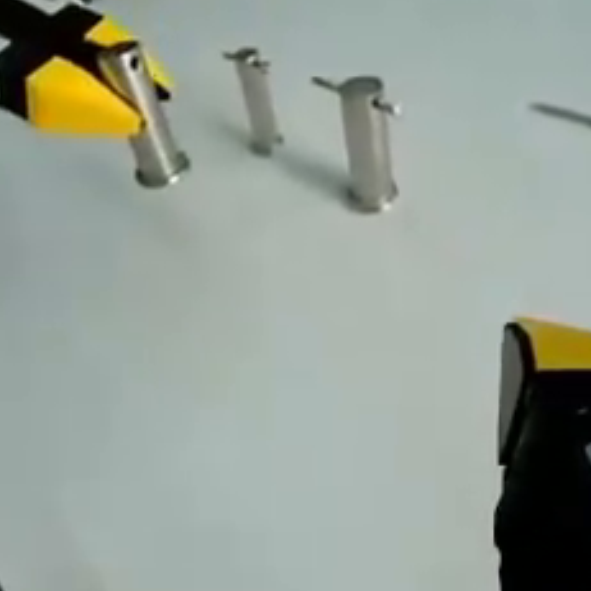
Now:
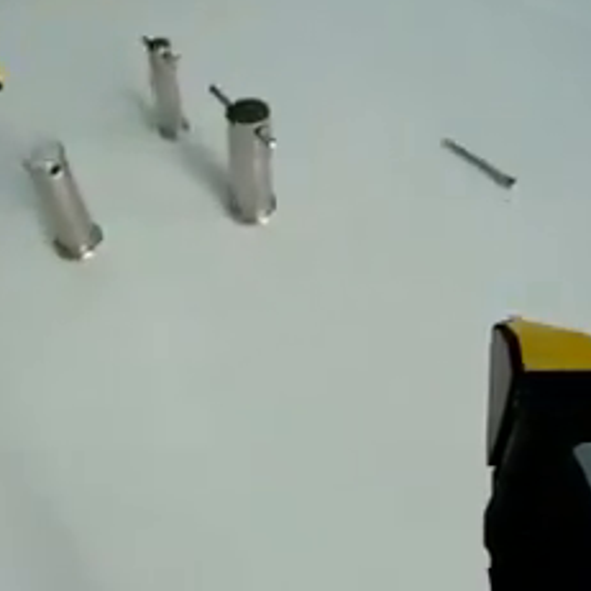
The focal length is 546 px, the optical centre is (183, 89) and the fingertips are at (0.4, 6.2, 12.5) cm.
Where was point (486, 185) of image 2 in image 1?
[583, 133]
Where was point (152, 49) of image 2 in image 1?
[239, 61]
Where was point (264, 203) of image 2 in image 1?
[386, 189]
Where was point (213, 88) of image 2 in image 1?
[316, 79]
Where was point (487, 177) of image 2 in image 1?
[582, 126]
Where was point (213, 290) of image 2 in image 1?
[353, 276]
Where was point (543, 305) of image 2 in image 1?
out of view
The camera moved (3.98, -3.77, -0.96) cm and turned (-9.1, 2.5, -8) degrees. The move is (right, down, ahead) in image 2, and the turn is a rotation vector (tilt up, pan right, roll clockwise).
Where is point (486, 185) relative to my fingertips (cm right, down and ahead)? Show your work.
In image 1: (583, 133)
Lens distortion: too large to triangulate
Estimated depth: about 26.1 cm
Right of the camera: about 16.5 cm
Down from the camera: about 5.2 cm
Offset = (right, down, depth) - fingertips = (16.5, 5.2, 26.1) - (0.4, 6.2, 12.5) = (16.1, -1.0, 13.6) cm
Between the fingers? no
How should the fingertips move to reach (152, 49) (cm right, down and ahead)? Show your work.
In image 1: (239, 61)
Lens distortion: small
Corrected for the turn = (239, 61) rotated by (9.1, -2.5, 8) degrees = (225, -20)
Shift in x = 225 - 152 = 73 px
Pixels from centre = 225 - 183 = 42 px
Depth = (focal length * move right - pixels from centre * move ahead) / shift = (546 * 3.98 - 42 * (-0.96)) / 73 = (2173.08 - (-40.32)) / 73 = 2213.4 / 73 = 30.3 cm
Right of the camera = (x - centre x) * depth / focal length = (152 - 183) * 30.3 / 546 = -1.7 cm
Down from the camera = (y - centre y) * depth / focal length = (49 - 89) * 30.3 / 546 = -2.2 cm
Offset = (right, down, depth) - fingertips = (-1.7, -2.2, 30.3) - (0.4, 6.2, 12.5) = (-2.1, -8.4, 17.8) cm
Between the fingers? no
